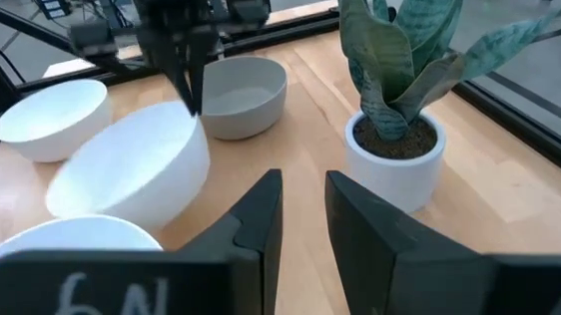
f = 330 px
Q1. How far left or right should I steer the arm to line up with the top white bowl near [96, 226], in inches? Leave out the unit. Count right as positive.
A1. -5.2

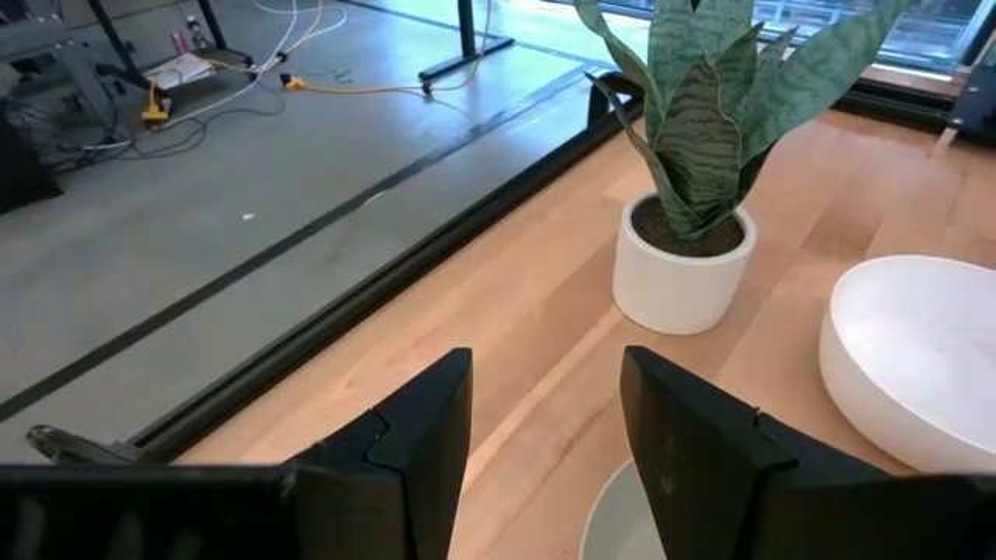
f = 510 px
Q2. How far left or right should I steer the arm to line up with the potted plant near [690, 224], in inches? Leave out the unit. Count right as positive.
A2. 4.6

